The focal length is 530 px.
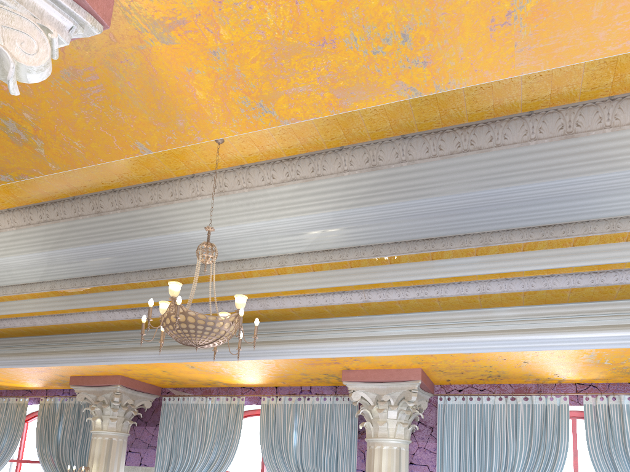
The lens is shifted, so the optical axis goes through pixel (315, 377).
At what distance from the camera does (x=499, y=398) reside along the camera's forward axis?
725 centimetres

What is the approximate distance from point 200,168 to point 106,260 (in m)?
2.04

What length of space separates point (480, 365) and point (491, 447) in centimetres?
138

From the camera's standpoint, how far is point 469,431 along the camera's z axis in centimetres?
721

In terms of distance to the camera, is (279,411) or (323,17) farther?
(279,411)

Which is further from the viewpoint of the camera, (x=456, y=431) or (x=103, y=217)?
(x=456, y=431)

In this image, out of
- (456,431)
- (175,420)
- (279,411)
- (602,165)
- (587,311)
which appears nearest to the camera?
(602,165)

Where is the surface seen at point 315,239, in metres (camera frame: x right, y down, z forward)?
(0.01, -1.51, 5.76)

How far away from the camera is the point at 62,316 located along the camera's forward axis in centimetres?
754

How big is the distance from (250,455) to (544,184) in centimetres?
618

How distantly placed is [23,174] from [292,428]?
19.0 feet

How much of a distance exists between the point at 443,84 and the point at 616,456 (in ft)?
19.5

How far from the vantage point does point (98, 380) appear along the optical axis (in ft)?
27.9

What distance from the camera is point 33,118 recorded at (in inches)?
91.3

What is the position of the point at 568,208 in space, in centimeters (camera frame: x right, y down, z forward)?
(233, -156, 484)

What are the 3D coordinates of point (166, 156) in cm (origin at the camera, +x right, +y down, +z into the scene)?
(-153, -227, 541)

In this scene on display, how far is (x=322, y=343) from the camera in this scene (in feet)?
20.8

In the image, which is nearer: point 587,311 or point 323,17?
point 323,17

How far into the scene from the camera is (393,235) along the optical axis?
548cm

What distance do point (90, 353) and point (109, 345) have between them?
0.96ft

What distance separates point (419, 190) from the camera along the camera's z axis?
4.98 m

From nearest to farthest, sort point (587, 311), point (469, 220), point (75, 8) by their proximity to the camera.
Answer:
point (75, 8) → point (469, 220) → point (587, 311)

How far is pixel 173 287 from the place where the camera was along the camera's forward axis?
4.35 m
